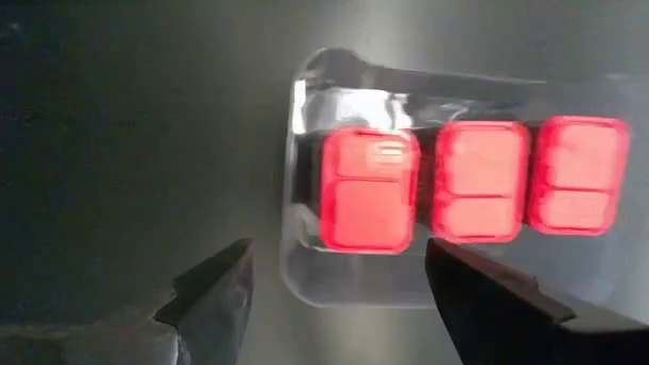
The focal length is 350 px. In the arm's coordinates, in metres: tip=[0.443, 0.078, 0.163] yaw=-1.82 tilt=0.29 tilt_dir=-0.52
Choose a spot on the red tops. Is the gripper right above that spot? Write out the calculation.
Red tops: at (366, 193)
Where the gripper would land: (322, 219)
Gap right in the image ≈ 0.022 m
Gap up in the image ≈ 0.014 m
Image right, in the arm's axes = (cos(yaw), sin(yaw)) = (cos(-1.82), sin(-1.82)) = (-0.247, -0.969)
Image up, in the arm's axes = (-sin(yaw), cos(yaw)) = (0.969, -0.247)
Move = gap right × image right + gap up × image up = 0.022 × (-0.247, -0.969) + 0.014 × (0.969, -0.247) = (0.008, -0.025) m
Goal = tip + move = (0.443, 0.078) + (0.008, -0.025) = (0.451, 0.053) m
Distance to move = √(0.008² + (-0.025)²) = 0.026 m
Lined up (within 0.02 m)? 0.026 ≥ 0.02, so no
